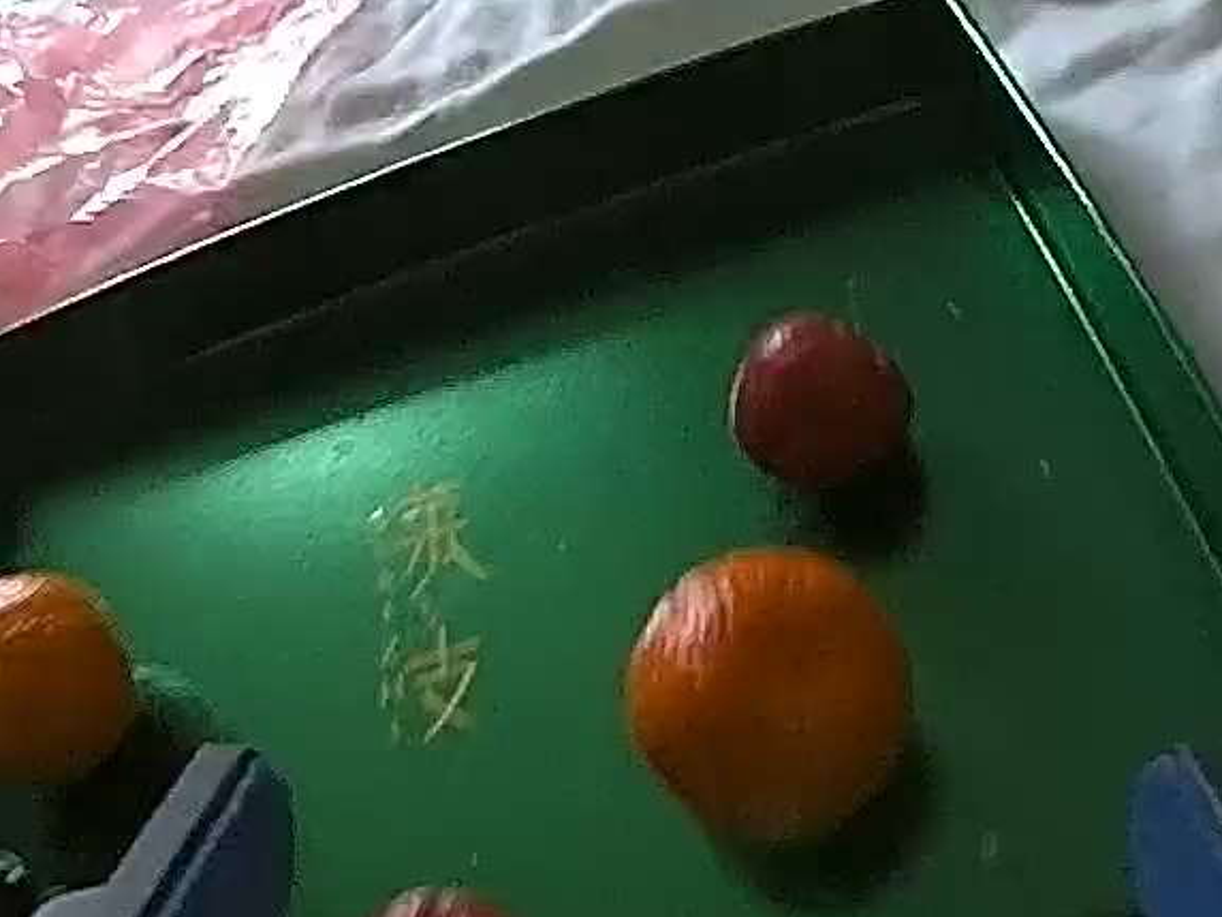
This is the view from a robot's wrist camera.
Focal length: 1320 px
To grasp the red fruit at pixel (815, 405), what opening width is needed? I'd put it at 1.3 in.
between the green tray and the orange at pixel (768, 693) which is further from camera The green tray lies farther out.
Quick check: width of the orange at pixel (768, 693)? My estimate is 1.8 in.
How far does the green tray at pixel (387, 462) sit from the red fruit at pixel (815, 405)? I'd say 4.2 in.
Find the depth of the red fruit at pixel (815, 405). That's 9.4 in.
